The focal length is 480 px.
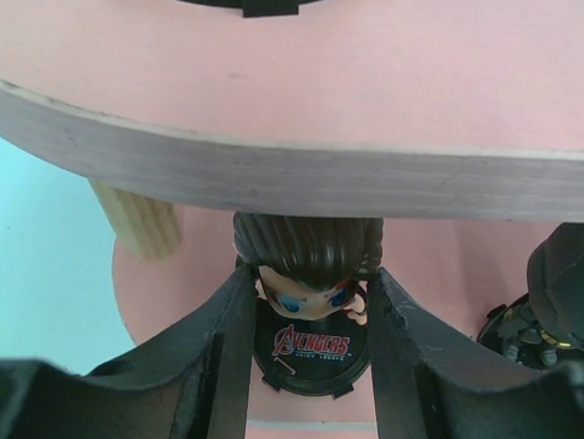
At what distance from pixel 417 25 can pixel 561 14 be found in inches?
1.00

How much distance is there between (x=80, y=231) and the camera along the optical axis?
47.5 centimetres

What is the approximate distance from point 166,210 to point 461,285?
146 mm

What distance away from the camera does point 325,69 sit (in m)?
0.068

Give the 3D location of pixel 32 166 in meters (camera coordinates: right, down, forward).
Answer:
(-0.276, -0.056, 0.521)

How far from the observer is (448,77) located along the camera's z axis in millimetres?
67

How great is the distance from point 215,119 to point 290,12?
0.025m

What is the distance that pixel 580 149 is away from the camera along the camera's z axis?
0.200 ft

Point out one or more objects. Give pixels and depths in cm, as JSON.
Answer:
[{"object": "dark-haired figurine", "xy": [308, 250], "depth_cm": 12.7}]

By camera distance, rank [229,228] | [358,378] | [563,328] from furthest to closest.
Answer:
[229,228], [358,378], [563,328]

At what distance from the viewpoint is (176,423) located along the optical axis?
6.3cm

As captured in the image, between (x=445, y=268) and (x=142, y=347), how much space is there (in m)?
0.183

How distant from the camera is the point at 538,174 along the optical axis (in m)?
0.063

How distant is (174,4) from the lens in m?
0.076

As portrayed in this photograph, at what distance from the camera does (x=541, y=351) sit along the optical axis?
20.5 cm

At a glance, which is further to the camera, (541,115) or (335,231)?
(335,231)

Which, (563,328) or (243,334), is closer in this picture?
(243,334)

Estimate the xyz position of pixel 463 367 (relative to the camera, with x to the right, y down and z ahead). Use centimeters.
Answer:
(2.6, 2.3, 7.1)
